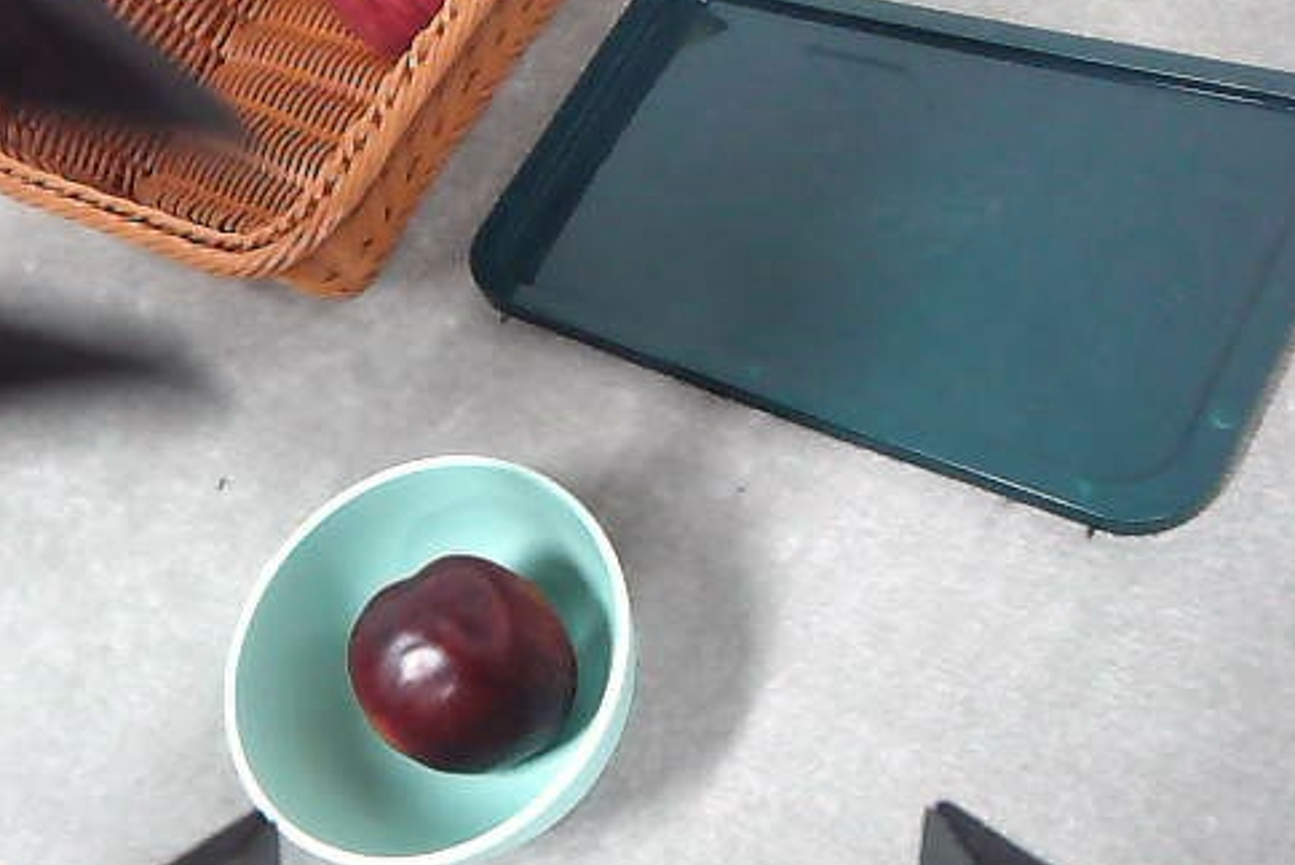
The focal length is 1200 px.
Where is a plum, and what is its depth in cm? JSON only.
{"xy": [464, 665], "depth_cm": 30.6}
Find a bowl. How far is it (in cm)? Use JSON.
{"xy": [298, 721], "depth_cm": 33.9}
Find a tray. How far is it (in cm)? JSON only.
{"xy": [924, 239], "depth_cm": 39.7}
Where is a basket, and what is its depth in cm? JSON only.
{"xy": [287, 129], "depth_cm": 50.7}
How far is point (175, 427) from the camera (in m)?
0.47
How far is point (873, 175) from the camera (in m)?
0.41
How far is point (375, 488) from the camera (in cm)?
34.0
